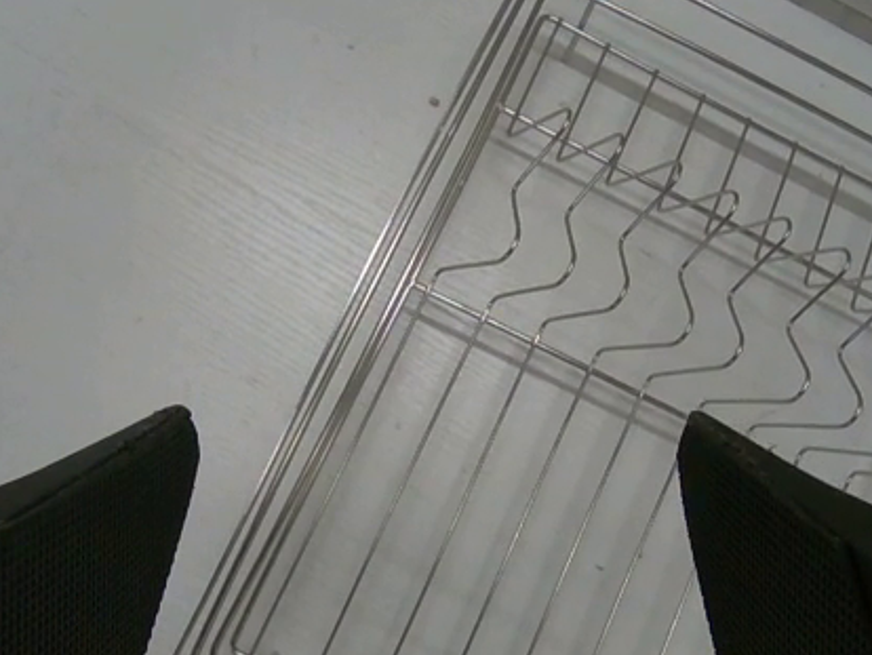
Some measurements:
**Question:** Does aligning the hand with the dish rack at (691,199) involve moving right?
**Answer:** Yes

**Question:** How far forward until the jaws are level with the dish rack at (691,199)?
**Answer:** 10.8 in

